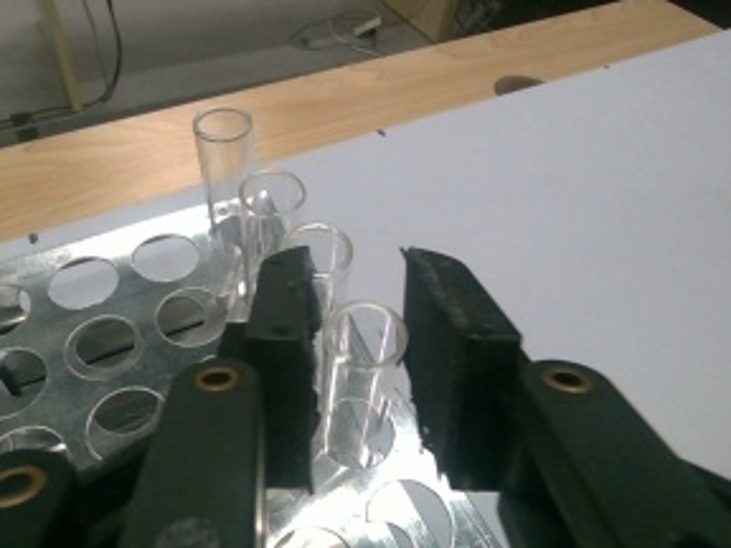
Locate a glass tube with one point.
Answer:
(361,374)

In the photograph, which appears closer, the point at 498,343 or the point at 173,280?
the point at 498,343

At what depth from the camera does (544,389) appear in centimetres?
7.2

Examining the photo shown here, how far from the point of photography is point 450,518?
0.396ft

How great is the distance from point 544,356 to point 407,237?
8.5cm

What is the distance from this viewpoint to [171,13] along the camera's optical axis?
1834 millimetres

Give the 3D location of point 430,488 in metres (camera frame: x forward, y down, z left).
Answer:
(0.124, 0.048, -0.014)

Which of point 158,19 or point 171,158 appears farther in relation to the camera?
point 158,19

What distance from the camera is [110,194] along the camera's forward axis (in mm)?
298

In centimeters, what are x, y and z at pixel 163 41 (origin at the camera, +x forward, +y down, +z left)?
(170.3, -74.0, 64.3)

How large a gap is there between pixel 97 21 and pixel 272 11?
1.933ft

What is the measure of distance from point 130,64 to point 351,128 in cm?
150.7

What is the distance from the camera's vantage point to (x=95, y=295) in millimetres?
142

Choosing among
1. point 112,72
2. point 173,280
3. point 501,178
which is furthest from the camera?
point 112,72

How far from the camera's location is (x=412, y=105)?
397 millimetres

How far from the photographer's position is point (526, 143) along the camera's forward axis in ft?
1.15

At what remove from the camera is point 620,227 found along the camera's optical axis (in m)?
0.31

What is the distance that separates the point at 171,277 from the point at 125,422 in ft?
0.14
